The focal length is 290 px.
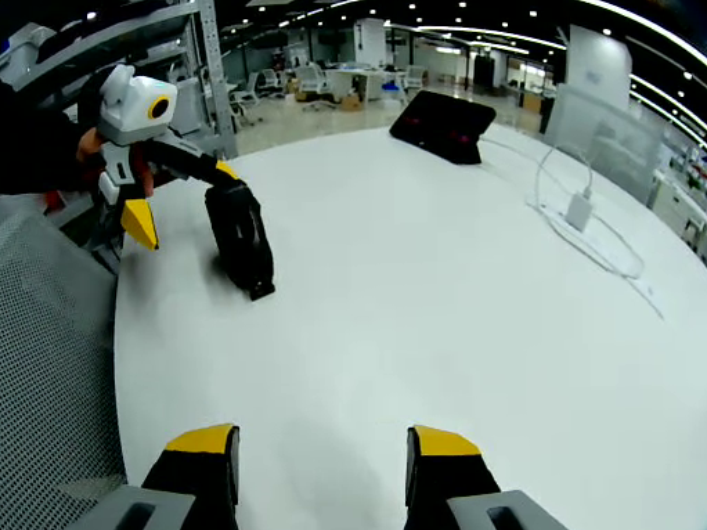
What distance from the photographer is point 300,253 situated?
0.985 ft

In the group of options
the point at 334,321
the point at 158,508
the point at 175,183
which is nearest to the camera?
the point at 158,508

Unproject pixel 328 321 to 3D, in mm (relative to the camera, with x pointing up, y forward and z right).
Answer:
(-46, 234, -20)

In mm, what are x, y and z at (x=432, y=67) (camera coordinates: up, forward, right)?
(3733, 4491, 1579)

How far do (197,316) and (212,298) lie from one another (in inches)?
0.96

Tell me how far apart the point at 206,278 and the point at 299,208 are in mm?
156

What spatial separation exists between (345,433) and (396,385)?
0.164 ft

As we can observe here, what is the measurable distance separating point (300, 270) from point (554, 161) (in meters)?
0.788

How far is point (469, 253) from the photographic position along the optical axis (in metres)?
0.307

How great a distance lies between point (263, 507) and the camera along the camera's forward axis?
12.2 cm

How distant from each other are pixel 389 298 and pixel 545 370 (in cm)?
15.5

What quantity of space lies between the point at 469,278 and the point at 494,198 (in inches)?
8.36

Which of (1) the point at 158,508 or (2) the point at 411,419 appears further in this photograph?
(2) the point at 411,419

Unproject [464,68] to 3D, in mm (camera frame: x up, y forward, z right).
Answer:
(3774, 4431, 2217)

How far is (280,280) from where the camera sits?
0.270m

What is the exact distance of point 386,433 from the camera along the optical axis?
16.5 cm

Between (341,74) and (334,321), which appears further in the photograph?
(341,74)

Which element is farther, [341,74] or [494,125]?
[341,74]

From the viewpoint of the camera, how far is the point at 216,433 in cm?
8.1

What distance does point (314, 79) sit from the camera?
11.769ft

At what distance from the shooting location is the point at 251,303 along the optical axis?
0.246m

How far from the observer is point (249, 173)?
1.546ft

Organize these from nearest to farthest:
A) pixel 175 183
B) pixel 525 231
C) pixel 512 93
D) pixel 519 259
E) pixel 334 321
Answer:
1. pixel 334 321
2. pixel 519 259
3. pixel 525 231
4. pixel 175 183
5. pixel 512 93
